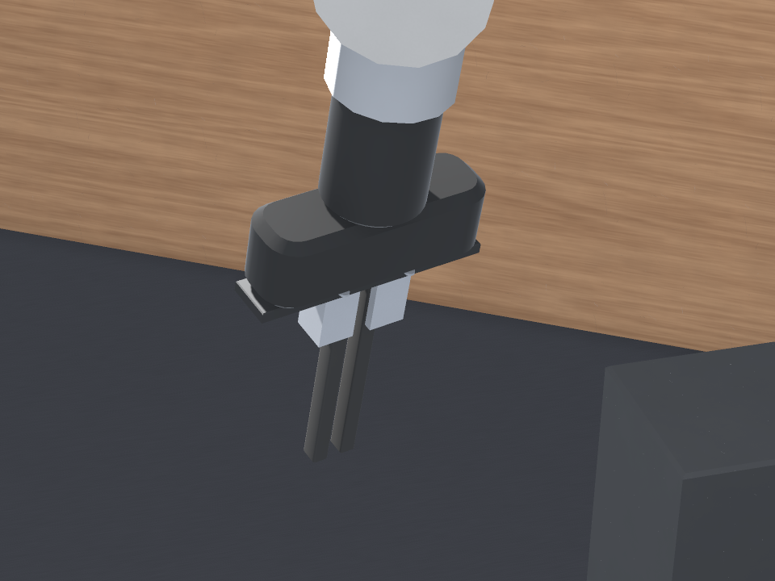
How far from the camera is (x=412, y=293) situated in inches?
151.59

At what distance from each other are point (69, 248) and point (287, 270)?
114.27 inches

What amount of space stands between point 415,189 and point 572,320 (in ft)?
8.93

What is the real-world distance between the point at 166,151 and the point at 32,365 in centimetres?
39.8

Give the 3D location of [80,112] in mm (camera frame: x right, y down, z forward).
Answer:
(-457, -265, 3855)

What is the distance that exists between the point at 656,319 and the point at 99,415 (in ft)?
2.68

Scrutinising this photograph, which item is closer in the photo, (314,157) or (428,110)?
(428,110)

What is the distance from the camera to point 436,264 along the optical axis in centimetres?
115.1

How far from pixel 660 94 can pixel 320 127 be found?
50.7 centimetres

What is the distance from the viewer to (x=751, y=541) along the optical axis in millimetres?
2470

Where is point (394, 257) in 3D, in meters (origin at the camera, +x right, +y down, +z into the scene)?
(0.003, -0.014, 1.119)

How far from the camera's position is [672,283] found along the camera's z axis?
371.8 cm

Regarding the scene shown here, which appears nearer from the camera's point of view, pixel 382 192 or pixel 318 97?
pixel 382 192

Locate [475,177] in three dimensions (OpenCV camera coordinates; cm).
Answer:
(3.9, -5.0, 113.3)

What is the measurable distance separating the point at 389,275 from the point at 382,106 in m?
0.10

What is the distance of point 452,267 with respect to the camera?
380.8cm

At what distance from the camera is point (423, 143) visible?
1.07 metres

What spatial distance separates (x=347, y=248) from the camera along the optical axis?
3.600ft

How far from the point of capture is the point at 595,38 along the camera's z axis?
3.56 metres

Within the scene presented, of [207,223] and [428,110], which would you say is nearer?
[428,110]

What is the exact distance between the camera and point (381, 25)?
1.00m
